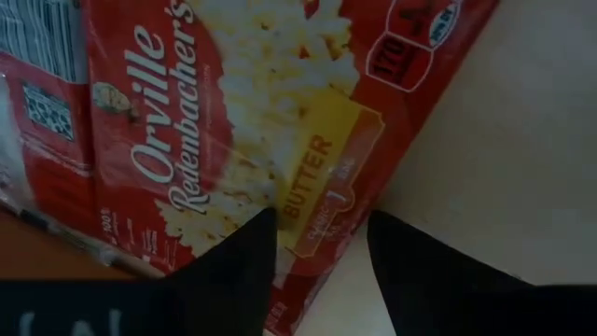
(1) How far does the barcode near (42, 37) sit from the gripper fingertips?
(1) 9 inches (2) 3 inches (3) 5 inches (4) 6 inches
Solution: 3
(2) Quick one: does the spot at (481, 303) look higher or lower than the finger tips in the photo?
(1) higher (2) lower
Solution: 2
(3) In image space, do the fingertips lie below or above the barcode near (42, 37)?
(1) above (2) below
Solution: 2
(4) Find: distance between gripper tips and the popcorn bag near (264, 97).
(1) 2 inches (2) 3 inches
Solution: 1
